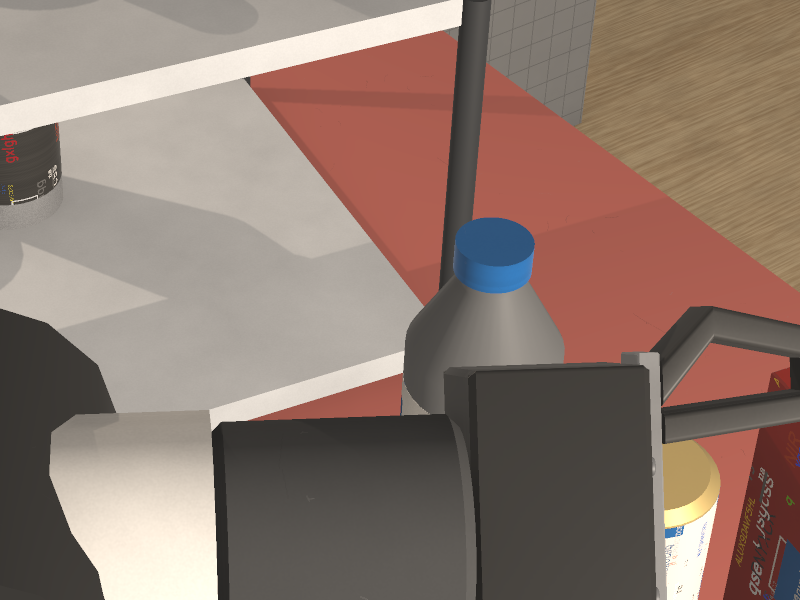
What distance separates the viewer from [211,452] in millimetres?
533

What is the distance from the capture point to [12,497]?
1.676 feet

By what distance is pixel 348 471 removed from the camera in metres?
0.535

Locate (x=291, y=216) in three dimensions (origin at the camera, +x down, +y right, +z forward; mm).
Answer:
(-42, -54, 1052)

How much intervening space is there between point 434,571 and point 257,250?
513mm

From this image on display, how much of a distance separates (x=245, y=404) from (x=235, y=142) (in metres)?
0.197

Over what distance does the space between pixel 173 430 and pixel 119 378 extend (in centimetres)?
42.0

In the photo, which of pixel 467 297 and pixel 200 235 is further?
pixel 200 235

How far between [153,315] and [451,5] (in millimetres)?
224

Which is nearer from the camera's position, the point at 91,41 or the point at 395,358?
the point at 91,41

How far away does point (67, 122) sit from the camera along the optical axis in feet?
3.624

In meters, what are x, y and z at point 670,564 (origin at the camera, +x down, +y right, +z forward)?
(0.094, 0.096, 0.749)

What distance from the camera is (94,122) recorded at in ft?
3.628

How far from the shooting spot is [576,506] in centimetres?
54.2

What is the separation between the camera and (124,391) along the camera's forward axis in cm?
94.7

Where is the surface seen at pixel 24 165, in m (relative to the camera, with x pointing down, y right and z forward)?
(-0.064, -0.180, 1.012)

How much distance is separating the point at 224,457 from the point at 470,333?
273 millimetres

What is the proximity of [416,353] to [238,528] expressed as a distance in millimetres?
294

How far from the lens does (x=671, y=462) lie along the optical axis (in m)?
0.754

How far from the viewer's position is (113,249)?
3.362ft
